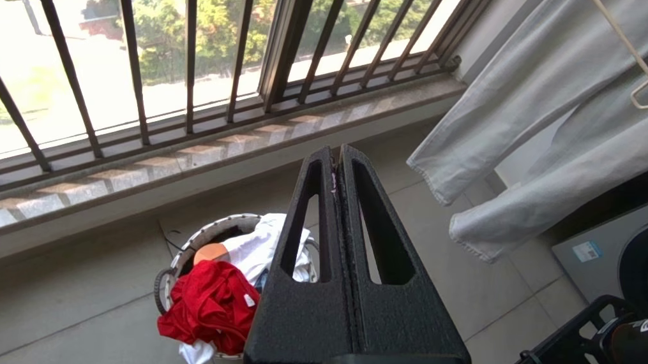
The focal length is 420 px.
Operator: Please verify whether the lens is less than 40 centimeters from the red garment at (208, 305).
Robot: No.
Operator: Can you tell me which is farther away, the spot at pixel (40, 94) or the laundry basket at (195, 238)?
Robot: The laundry basket at (195, 238).
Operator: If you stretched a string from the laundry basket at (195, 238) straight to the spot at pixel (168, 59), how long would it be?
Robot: 47 centimeters
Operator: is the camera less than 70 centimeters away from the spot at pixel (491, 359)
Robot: No.
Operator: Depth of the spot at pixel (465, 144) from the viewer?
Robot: The spot at pixel (465, 144) sits about 110 centimeters away.
